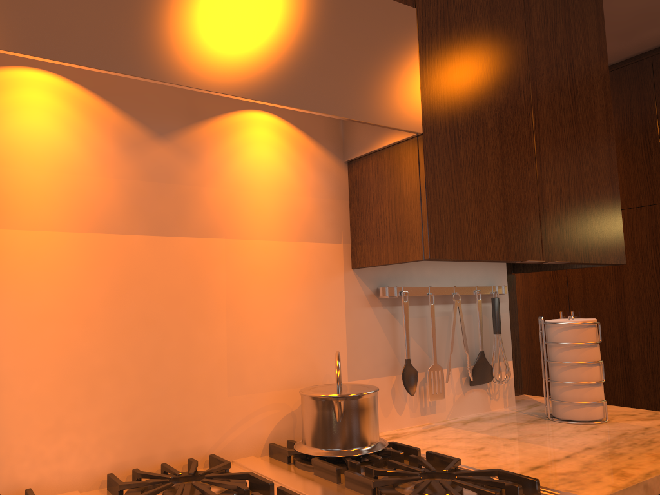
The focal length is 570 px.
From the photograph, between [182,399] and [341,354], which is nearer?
[182,399]

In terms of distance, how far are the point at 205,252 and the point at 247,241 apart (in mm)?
116

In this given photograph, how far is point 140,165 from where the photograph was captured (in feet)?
4.23

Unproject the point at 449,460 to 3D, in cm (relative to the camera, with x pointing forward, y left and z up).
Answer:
(120, -25, -45)

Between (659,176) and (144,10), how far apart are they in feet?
9.38

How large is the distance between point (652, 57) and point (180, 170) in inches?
111

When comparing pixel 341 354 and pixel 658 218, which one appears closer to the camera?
pixel 341 354

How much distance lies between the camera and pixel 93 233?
1.22 m

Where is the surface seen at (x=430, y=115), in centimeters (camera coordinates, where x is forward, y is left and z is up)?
(140, -25, 33)

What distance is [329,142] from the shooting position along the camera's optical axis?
160 centimetres

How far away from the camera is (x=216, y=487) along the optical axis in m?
1.16

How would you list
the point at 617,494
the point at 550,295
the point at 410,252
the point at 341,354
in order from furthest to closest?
the point at 550,295 → the point at 341,354 → the point at 410,252 → the point at 617,494

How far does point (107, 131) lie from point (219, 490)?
0.79m

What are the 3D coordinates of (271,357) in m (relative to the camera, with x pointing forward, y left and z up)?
(1.43, 0.15, -0.27)

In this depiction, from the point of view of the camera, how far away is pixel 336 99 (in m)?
1.24

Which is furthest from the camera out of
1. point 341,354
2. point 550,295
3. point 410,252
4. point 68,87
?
point 550,295

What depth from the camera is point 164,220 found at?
131 centimetres

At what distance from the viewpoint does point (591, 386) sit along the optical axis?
5.34 feet

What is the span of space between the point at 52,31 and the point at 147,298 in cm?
58

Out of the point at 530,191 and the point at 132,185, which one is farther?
the point at 530,191

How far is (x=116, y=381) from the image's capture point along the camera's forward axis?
1211mm

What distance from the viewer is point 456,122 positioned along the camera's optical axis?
1.46 m

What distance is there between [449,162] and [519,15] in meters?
0.58
